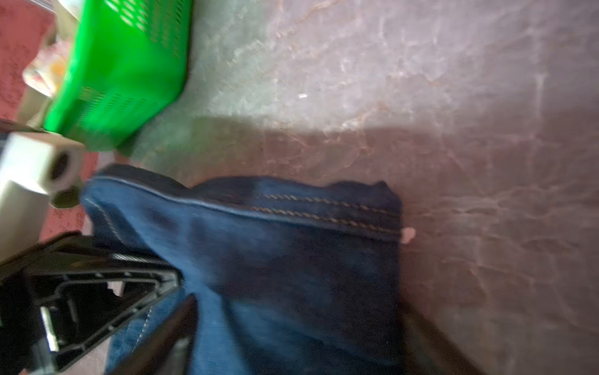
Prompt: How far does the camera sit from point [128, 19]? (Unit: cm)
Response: roughly 19.1 centimetres

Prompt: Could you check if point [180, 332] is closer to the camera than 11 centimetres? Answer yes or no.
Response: yes

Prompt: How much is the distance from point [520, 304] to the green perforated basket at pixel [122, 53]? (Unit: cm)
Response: roughly 30.0 centimetres

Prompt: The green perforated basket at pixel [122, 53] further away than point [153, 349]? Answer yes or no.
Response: yes

